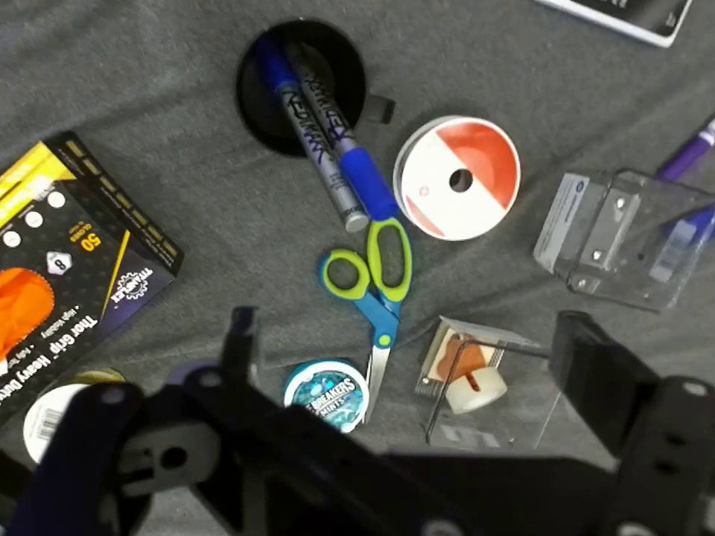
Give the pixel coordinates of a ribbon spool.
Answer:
(478, 159)

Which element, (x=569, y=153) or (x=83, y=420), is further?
(x=569, y=153)

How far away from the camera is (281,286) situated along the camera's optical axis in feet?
1.577

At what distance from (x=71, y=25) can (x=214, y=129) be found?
0.405 ft

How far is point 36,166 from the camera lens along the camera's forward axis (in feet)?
1.170

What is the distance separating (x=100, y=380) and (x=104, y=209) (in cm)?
17.0

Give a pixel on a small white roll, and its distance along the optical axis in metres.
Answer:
[485, 392], 0.502 metres

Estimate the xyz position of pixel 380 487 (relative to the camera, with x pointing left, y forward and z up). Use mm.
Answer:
(-3, 77, -31)

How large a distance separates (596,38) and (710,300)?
0.965 feet

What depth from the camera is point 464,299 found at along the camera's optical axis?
1.710ft

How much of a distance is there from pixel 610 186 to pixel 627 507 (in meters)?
0.425

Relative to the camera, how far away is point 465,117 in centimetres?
44.4

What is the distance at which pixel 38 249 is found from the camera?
0.371 m

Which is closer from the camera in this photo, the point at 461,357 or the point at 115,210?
the point at 115,210

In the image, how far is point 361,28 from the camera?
426mm

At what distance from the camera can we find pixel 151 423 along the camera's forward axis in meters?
0.105

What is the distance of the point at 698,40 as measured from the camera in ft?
1.594

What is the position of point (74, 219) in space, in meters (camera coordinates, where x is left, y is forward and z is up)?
(0.200, 0.372, 0.034)
